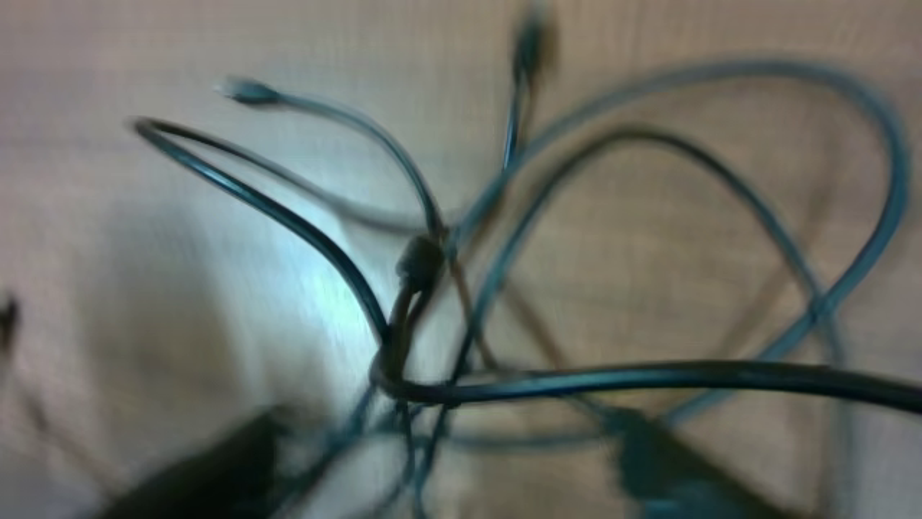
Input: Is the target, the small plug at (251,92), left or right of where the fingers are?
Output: left
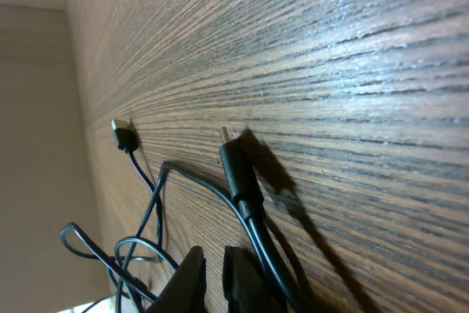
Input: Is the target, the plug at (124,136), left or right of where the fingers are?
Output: left
